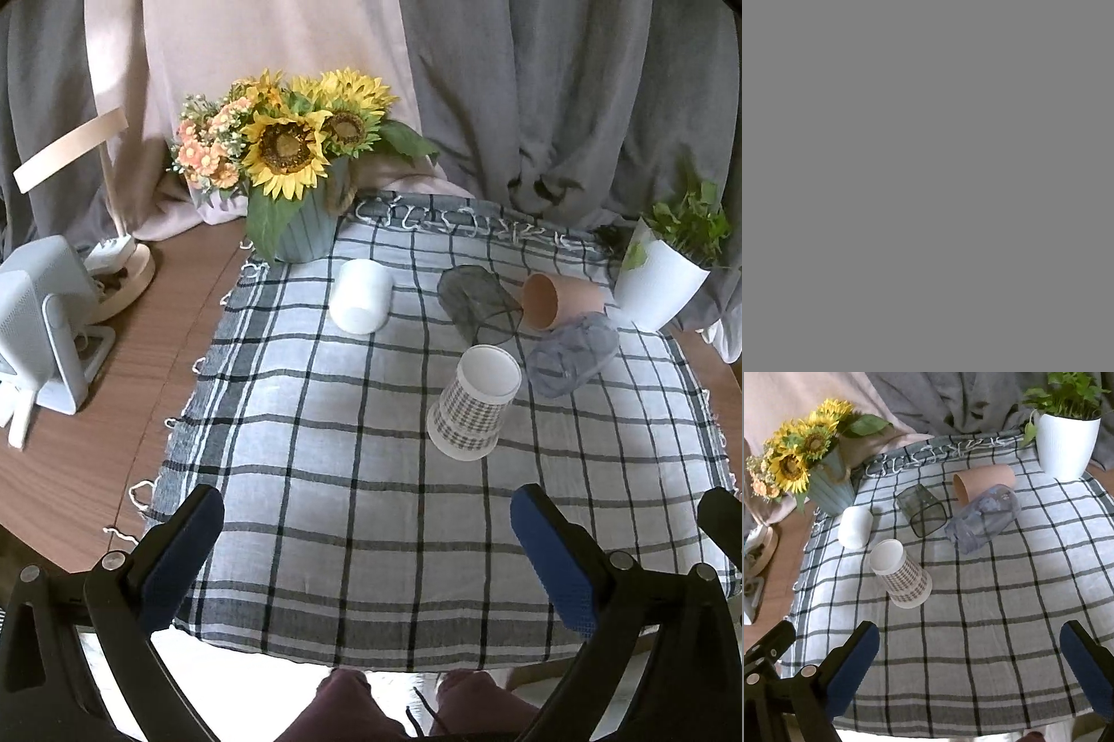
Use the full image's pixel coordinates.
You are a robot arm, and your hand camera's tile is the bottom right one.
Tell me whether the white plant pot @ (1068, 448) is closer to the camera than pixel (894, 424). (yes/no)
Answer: yes
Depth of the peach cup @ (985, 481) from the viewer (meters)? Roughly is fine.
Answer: 0.38 meters
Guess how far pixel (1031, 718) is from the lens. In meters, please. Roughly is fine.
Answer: 0.21 meters
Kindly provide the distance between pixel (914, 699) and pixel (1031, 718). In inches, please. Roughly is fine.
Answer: 6 inches
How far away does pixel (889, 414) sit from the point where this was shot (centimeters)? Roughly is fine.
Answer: 54 centimeters
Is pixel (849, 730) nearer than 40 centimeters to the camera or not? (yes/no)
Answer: yes
